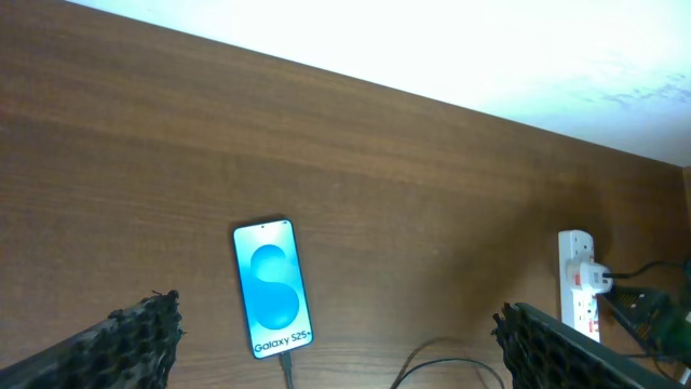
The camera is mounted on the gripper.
1. Do you know how far the fingertips are from the phone located at x=272, y=285?
A. 54.7 cm B. 35.5 cm
B
